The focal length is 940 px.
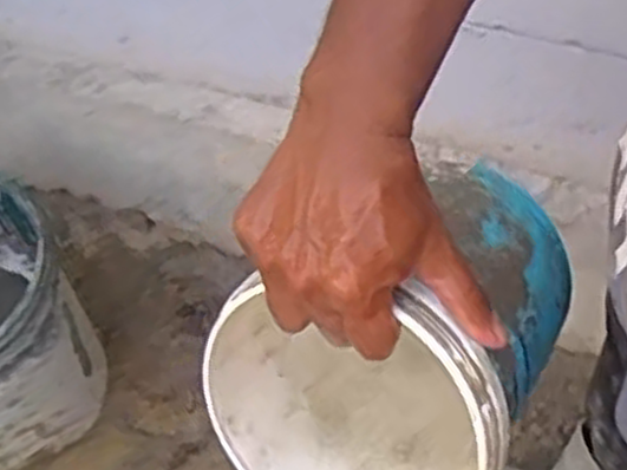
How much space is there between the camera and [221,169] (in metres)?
1.249

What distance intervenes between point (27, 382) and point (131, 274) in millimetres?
344

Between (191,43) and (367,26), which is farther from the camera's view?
(191,43)

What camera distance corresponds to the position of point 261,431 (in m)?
0.599

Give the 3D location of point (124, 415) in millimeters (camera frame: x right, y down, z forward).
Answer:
(-273, 260, 1390)

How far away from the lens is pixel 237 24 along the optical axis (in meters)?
1.049

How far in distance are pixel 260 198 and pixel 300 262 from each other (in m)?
0.041

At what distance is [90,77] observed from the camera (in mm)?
1192

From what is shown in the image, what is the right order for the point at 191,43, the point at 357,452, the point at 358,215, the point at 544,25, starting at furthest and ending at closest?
1. the point at 191,43
2. the point at 544,25
3. the point at 357,452
4. the point at 358,215

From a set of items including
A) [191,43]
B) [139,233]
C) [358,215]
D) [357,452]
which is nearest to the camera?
[358,215]

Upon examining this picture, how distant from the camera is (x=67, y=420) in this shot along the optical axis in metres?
1.300

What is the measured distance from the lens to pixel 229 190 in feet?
4.210

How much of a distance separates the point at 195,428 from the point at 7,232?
384mm

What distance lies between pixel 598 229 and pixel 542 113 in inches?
6.55

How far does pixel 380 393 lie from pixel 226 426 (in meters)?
0.113

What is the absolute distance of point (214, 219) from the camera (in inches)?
52.76

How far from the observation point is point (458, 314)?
0.478m

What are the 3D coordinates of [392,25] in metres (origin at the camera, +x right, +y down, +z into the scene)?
(0.038, -0.101, 0.447)

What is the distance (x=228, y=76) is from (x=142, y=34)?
4.41 inches

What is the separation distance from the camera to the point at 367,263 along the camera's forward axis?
1.473 feet

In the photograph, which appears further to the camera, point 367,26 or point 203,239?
point 203,239

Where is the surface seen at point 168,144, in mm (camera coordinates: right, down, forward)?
(-191, -120, 1242)

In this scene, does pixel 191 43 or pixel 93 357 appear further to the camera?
pixel 93 357
